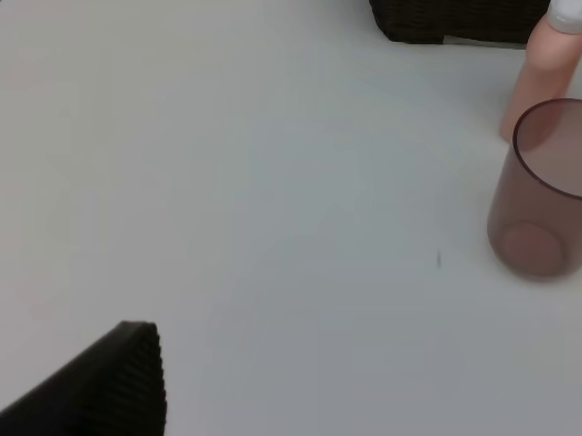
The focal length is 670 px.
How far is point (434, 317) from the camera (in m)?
0.394
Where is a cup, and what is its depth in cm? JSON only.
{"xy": [575, 166], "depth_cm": 38.0}
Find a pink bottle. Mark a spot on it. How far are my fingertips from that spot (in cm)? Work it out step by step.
Where the fingertips would meet: pixel (377, 338), depth ≈ 12.4 cm
Pink bottle: pixel (558, 41), depth ≈ 40.3 cm
Ahead = object depth − fingertip depth = 40.3 − 12.4 = 27.9 cm
Right of the fingertips ≈ 11.6 cm
Down from the fingertips ≈ -11.1 cm
Distance = √(ahead² + right² + down²) = √(27.9² + 11.6² + (-11.1)²) = 32.2 cm
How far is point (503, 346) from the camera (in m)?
0.386
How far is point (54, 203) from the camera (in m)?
0.425
